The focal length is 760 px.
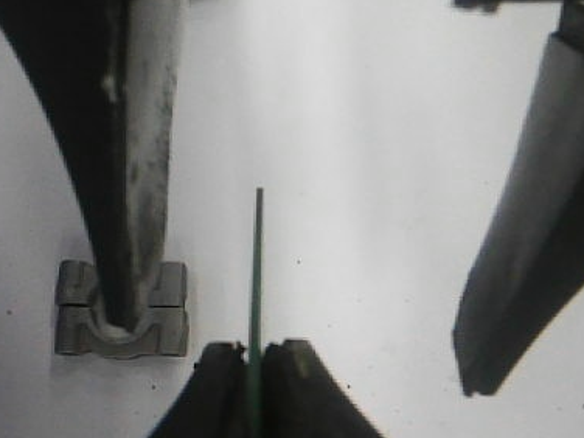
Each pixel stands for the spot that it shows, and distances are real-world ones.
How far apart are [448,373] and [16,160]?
0.21 m

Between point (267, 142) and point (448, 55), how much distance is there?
0.305 ft

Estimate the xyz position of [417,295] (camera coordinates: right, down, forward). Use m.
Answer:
(0.052, 0.032, 0.318)

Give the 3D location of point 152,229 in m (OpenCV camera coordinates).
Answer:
(-0.026, 0.002, 0.140)

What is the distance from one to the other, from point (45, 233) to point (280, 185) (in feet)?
0.34

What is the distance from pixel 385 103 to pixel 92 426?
188mm

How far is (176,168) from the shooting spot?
337mm

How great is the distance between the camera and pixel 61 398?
304 millimetres

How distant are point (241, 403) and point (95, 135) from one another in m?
0.05

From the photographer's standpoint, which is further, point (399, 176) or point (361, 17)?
point (361, 17)

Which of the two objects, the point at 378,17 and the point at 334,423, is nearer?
the point at 334,423

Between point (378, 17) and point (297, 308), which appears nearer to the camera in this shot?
point (297, 308)

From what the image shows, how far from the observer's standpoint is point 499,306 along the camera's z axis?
0.454 ft

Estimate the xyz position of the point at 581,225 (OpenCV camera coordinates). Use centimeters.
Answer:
(4.5, 0.1, 12.2)

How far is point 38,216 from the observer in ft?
1.08

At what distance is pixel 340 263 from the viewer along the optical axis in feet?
1.06

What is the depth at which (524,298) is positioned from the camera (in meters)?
0.13

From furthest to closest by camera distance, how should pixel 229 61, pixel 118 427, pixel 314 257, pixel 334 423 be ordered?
pixel 229 61 → pixel 314 257 → pixel 118 427 → pixel 334 423

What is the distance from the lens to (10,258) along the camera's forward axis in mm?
323

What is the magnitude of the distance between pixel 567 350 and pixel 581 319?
0.57 inches

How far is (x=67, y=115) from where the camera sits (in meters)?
0.12

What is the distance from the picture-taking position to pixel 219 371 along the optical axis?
4.35 inches

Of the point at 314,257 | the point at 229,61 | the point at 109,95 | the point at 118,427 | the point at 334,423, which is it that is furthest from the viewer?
the point at 229,61
